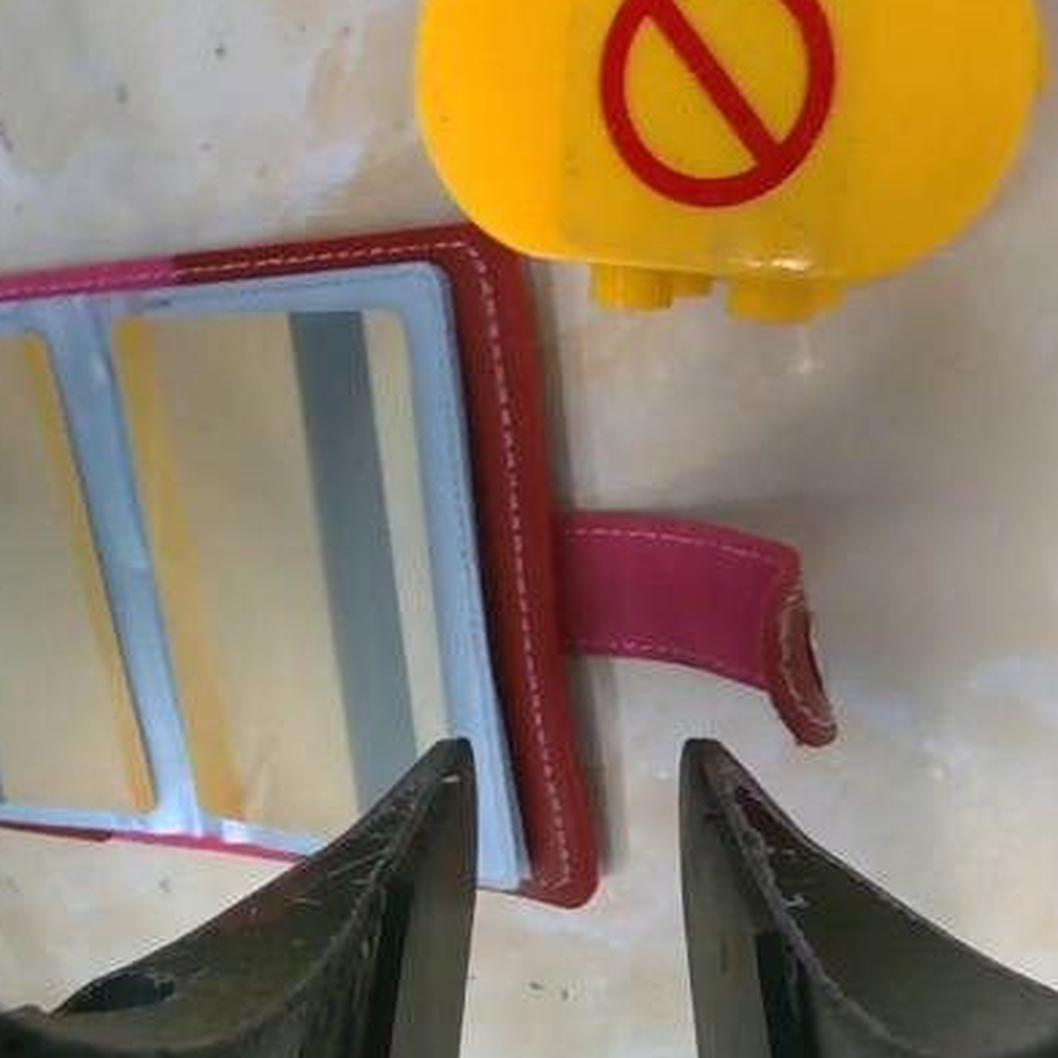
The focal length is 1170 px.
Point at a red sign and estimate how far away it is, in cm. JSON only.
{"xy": [788, 158], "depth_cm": 11.4}
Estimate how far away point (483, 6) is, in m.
0.120
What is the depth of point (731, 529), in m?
0.162
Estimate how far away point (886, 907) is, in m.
0.092
